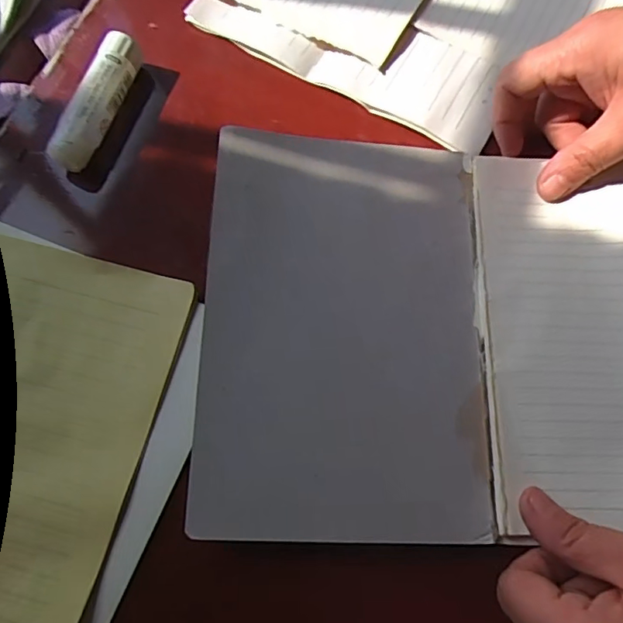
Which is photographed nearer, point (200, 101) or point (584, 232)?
point (584, 232)

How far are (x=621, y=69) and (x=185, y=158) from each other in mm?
233

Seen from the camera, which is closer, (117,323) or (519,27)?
(117,323)

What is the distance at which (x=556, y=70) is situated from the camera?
0.264m

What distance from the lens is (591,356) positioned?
0.867 ft

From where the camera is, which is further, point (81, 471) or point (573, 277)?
point (573, 277)

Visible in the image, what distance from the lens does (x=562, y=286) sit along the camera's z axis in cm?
27.5

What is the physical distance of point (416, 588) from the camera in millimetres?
236

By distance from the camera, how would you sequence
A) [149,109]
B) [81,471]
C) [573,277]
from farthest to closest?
[149,109], [573,277], [81,471]

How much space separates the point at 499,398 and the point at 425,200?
11.4 cm

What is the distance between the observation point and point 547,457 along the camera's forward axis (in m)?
0.249

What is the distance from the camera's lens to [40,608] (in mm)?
230

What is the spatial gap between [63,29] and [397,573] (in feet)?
1.230

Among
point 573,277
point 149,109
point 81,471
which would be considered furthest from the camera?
point 149,109

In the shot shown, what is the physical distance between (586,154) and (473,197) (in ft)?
0.195

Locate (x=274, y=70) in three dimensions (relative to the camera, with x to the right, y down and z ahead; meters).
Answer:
(-0.023, -0.153, 0.327)

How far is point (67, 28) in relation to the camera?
0.335 meters

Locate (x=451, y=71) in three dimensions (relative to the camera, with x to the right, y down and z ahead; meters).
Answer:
(0.087, -0.149, 0.320)

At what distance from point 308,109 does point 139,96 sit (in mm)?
105

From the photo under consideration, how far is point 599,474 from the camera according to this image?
0.247 meters

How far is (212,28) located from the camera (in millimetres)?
333

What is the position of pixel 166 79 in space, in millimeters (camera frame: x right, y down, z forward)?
(-92, -146, 326)

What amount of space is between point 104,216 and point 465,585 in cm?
26.8
